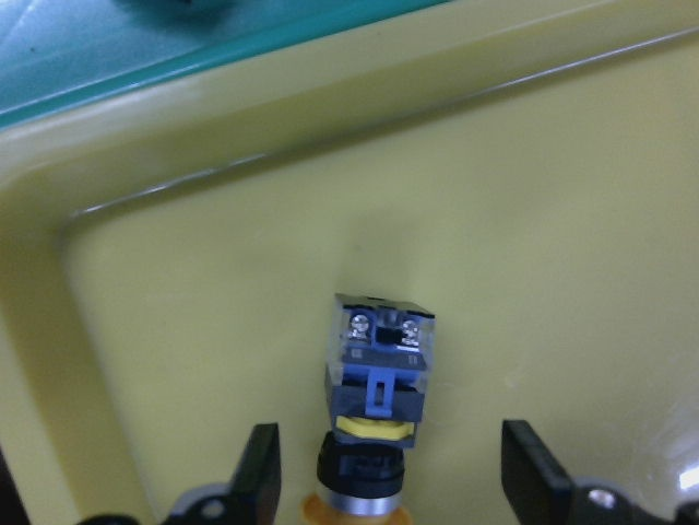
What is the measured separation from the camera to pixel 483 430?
196 mm

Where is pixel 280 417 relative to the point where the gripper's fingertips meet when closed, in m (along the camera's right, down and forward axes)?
(-0.038, 0.000, 0.028)

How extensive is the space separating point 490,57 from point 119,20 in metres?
0.128

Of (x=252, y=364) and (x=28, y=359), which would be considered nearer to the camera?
(x=28, y=359)

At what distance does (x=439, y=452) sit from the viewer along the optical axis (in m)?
0.194

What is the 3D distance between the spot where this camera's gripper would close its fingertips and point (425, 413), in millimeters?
37

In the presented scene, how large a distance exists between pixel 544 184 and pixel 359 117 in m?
0.075

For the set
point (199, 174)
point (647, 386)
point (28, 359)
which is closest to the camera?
point (28, 359)

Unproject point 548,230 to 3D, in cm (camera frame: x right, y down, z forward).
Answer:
(7.5, -1.2, 19.5)

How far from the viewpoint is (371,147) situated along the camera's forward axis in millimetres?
186

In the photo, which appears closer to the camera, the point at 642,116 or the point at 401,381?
the point at 401,381

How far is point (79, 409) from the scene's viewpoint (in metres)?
0.168

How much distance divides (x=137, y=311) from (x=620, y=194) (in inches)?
7.35

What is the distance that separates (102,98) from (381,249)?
0.103 meters

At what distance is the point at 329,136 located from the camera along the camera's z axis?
0.597 feet

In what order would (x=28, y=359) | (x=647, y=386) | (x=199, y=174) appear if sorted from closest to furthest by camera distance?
(x=28, y=359)
(x=199, y=174)
(x=647, y=386)

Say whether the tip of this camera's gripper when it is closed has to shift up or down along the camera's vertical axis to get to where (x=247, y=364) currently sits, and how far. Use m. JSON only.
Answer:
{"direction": "up", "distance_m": 0.020}

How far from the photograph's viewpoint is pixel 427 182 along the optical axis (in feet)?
0.620

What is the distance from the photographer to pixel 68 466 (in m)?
0.157

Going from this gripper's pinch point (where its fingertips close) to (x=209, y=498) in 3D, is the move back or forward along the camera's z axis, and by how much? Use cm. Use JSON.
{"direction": "back", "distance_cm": 5.2}

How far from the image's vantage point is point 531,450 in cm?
13.2

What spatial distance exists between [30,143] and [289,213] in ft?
0.270

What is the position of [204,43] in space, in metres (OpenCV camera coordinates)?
(-0.051, -0.076, 0.177)

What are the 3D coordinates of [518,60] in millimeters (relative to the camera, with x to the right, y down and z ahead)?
(59, -71, 179)

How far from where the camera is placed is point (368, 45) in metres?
0.158

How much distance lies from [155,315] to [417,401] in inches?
3.81
